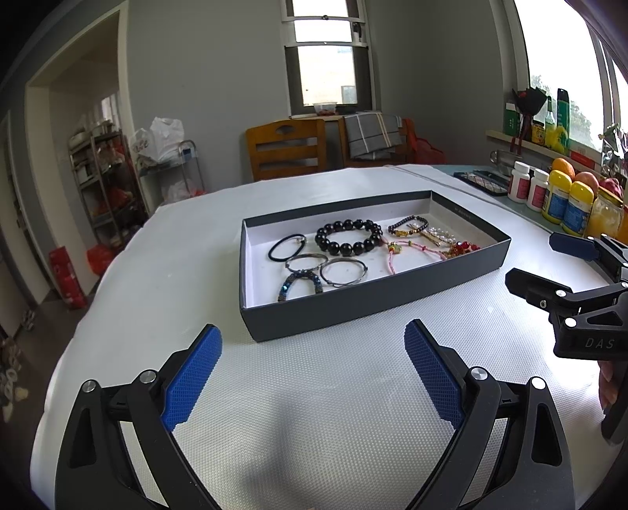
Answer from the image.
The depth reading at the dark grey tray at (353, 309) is 19.3 centimeters.
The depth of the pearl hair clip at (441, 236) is 30.1 centimeters.
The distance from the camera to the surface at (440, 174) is 55.7 centimeters.
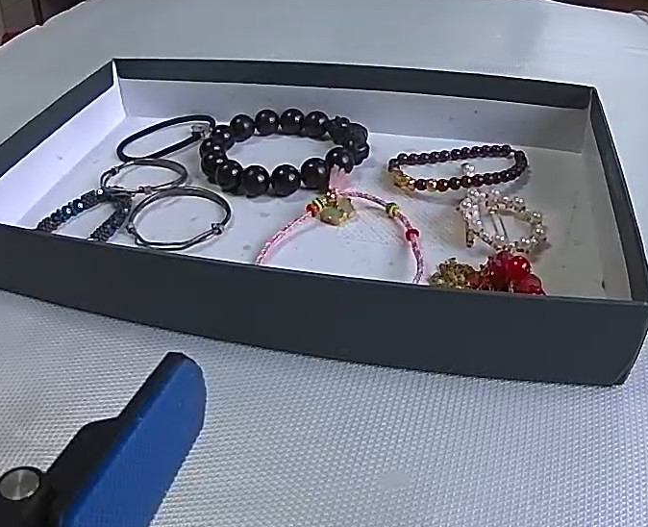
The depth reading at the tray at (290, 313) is 19.6 centimeters.
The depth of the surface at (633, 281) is 17.9 centimeters.
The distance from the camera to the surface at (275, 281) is 18.7 centimeters.
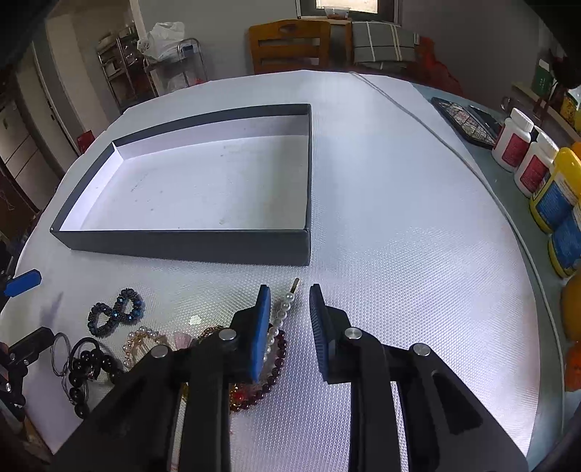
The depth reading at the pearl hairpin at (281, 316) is 12.7 centimeters.
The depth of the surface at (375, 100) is 29.8 centimeters.
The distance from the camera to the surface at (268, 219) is 17.0 centimeters.
